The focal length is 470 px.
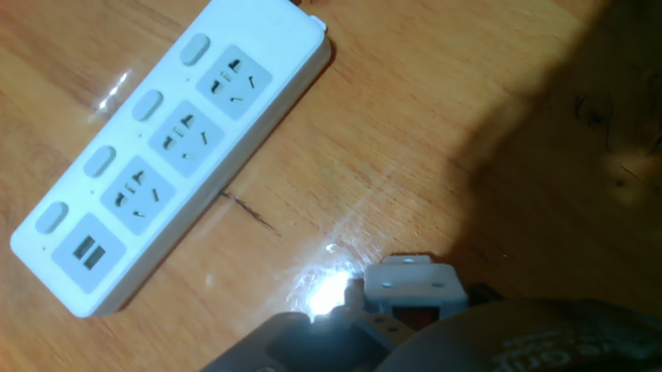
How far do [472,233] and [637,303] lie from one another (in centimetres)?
9.3

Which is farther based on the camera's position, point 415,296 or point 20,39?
point 20,39

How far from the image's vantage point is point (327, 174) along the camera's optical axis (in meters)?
0.285

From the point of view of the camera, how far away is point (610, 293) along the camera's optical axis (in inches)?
10.01

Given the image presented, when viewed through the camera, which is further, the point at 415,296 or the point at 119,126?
the point at 119,126

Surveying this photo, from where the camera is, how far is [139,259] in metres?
0.262

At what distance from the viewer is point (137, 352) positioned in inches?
11.16

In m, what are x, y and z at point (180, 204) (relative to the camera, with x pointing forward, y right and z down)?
(0.262, -0.088, 0.009)

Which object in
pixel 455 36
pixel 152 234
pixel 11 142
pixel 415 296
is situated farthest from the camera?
pixel 11 142

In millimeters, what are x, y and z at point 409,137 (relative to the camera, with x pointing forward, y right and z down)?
(282, 43, -30)

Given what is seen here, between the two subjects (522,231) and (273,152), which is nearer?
(522,231)

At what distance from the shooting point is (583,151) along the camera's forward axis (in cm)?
26.8

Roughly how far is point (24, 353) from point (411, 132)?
0.909 ft

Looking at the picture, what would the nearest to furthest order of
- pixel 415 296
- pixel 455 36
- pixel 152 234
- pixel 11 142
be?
pixel 415 296 < pixel 152 234 < pixel 455 36 < pixel 11 142

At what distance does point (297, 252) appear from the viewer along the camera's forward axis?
11.03 inches

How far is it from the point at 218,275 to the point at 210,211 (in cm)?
4.0

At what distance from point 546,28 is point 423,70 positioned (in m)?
0.076

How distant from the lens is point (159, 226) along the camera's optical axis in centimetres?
26.1

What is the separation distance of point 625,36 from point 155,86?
0.904ft

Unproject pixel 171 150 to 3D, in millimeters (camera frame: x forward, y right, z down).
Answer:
(266, -94, -21)

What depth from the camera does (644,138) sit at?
0.264 m

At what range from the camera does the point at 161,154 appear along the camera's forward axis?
266mm
